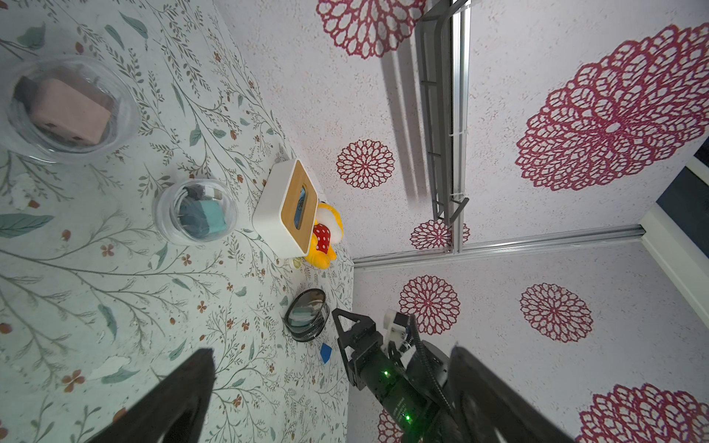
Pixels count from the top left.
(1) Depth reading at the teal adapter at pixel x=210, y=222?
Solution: 0.309 m.
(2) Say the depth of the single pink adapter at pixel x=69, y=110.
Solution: 0.201 m.
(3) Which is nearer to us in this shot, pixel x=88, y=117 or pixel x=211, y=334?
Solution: Pixel x=88, y=117.
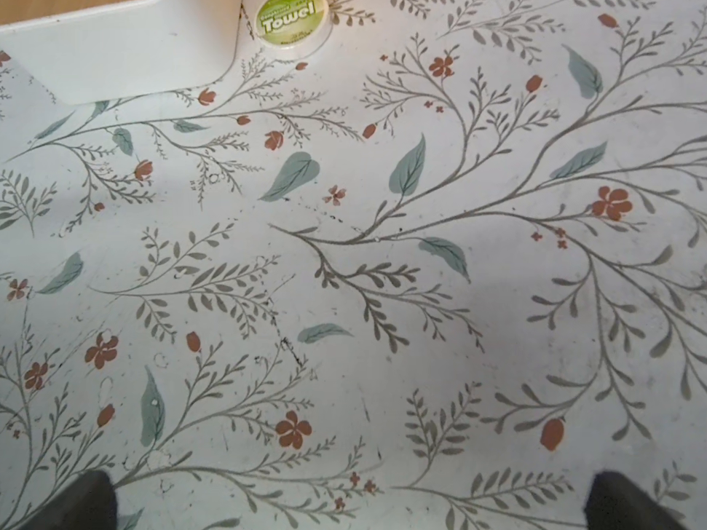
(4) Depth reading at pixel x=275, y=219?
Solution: 0.248 m.
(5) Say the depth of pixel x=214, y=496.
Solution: 0.211 m.
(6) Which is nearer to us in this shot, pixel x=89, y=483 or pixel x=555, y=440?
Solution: Pixel x=89, y=483.
